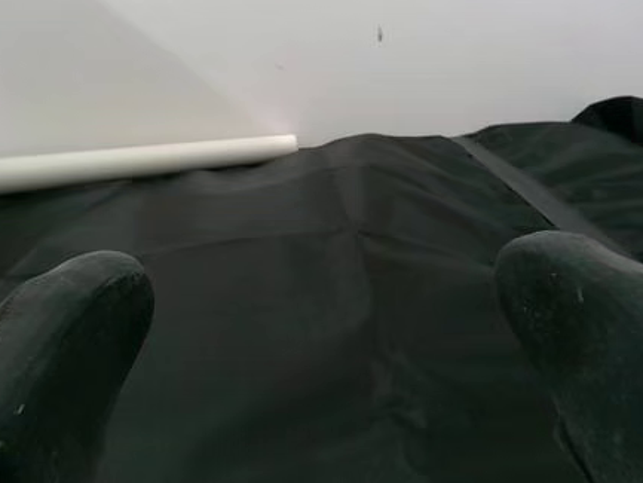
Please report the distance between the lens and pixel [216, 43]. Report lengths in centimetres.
About 61.7 cm.
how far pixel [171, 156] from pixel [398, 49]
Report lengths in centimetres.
About 26.8 cm.
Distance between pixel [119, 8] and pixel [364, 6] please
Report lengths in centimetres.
About 25.4 cm.
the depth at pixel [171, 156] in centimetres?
About 62.4 cm.
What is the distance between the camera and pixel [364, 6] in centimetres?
About 61.9 cm.
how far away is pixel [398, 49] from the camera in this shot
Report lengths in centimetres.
About 64.1 cm.
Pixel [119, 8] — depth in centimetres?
About 59.2 cm.
